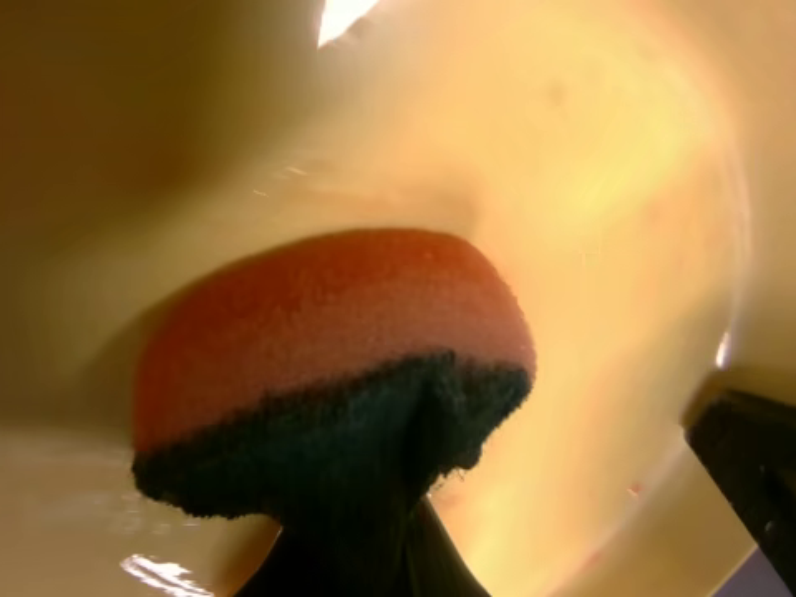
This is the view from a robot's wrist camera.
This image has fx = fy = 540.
Q1. Next target the sponge at (325, 332): what gripper-frame move gets the fingertips there?
A1. 0.004 meters to the left, then 0.035 meters up, then 0.006 meters back

Q2. Identify whether the end effector should move up or down in the wrist image to point at the plate at (577, 198).
A2. up

Q3. How far in front of the tool tip does the plate at (577, 198) sit along the tool axis, ignoring sideways offset?
A3. approximately 0.014 meters

Q4. how far sideways is the plate at (577, 198) from the tool tip
A4. 0.036 meters to the right

